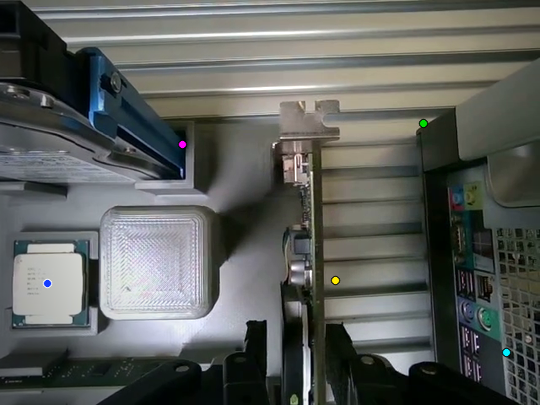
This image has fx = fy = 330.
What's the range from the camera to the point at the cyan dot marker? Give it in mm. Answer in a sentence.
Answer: The distance from the camera to the point at the cyan dot marker is 169 millimetres.
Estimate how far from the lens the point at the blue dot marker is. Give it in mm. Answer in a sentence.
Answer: The camera's distance to the point at the blue dot marker comes out to 203 millimetres.
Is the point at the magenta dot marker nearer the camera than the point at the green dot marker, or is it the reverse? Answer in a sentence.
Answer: Between the point at the magenta dot marker and the point at the green dot marker, the one closer to the camera is the point at the magenta dot marker.
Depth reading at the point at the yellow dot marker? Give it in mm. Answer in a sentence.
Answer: From where the picture was taken, the point at the yellow dot marker is about 229 millimetres away.
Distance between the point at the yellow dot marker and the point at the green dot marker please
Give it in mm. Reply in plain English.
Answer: Straight-line distance, the point at the yellow dot marker to the point at the green dot marker: 127 millimetres.
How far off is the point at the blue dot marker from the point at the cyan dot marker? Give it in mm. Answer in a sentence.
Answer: The point at the cyan dot marker and the point at the blue dot marker are 262 millimetres apart.
